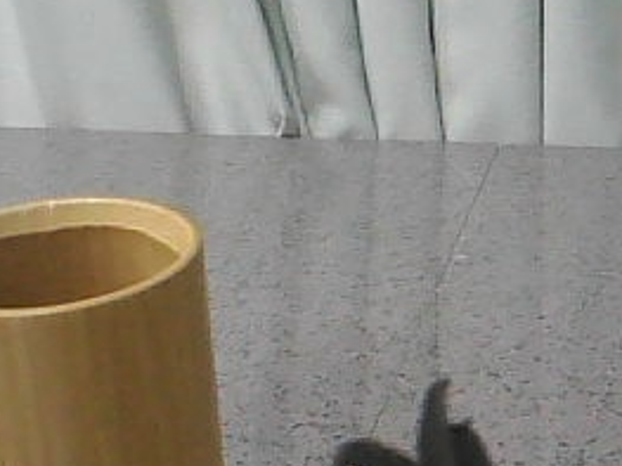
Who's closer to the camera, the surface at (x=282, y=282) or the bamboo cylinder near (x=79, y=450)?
The bamboo cylinder near (x=79, y=450).
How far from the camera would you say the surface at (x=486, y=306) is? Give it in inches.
22.7in.
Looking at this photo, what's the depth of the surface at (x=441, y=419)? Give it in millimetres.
118mm.
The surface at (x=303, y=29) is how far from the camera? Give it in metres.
0.817m.
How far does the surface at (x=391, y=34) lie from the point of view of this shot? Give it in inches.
31.7in.
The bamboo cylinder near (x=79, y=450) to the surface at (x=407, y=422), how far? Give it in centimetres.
19.8cm.
